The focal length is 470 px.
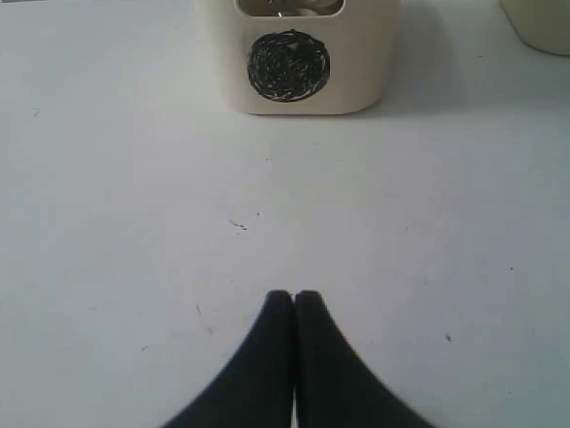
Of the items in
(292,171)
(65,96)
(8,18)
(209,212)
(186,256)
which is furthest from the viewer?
(8,18)

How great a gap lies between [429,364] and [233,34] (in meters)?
0.268

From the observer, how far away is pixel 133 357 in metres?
0.264

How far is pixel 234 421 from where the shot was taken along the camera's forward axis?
67 millimetres

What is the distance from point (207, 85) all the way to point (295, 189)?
0.593 ft

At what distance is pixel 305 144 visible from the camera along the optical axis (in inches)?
15.57

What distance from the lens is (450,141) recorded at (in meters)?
0.388

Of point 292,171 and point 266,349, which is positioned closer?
point 266,349

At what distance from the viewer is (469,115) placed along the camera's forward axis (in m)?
0.412

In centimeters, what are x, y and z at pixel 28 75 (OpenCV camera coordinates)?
(-27.2, -14.8, 50.7)

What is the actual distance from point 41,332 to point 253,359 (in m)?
0.239

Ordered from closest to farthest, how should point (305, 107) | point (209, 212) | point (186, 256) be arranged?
point (186, 256)
point (209, 212)
point (305, 107)

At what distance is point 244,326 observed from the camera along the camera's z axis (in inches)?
10.77

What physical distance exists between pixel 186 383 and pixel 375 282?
0.402 ft

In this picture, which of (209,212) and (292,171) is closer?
(209,212)

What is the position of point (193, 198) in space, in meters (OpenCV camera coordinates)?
(-0.069, -0.012, 0.356)

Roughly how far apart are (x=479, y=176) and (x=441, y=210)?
5.0 centimetres

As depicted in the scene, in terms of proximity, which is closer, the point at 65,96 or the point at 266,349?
the point at 266,349

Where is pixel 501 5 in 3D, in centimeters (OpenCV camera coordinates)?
(24.9, -24.0, 54.5)

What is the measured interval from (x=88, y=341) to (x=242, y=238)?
110 millimetres

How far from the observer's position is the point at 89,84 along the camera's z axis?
19.14 inches

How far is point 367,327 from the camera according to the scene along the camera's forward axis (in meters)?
0.269

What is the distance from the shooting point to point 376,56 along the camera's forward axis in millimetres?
381
